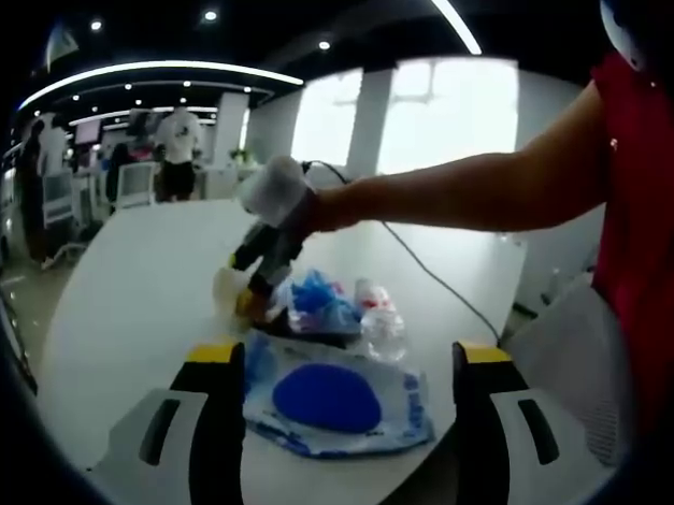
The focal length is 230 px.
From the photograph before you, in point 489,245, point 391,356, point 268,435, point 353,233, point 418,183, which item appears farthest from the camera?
point 489,245

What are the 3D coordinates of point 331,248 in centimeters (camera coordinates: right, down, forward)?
(-1.5, -1.1, 63.1)

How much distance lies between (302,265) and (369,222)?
1.773ft

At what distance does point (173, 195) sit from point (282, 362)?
285.4 cm

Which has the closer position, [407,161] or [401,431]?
[401,431]

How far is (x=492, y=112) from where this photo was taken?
168.6 centimetres

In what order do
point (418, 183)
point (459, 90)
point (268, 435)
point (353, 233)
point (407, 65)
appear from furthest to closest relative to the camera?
point (407, 65)
point (459, 90)
point (353, 233)
point (418, 183)
point (268, 435)

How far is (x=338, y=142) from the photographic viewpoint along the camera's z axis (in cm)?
352.0

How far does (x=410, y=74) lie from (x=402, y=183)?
10.668 ft

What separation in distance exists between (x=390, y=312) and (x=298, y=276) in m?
0.23

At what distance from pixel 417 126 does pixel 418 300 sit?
276.4 cm

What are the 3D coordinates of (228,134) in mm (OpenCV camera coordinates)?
(-2764, -2933, 4725)

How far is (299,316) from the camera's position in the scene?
30.7cm

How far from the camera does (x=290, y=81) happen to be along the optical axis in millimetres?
3685

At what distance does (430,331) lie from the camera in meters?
0.34

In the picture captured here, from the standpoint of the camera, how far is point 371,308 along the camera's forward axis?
309mm

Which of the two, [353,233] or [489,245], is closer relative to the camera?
[353,233]

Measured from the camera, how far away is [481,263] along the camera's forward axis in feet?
2.34

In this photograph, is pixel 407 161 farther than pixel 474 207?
Yes

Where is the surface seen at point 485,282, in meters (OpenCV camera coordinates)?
(0.431, 0.088, 0.561)

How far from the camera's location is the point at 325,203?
271mm

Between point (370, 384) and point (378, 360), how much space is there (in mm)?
36

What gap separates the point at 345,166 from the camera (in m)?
3.45
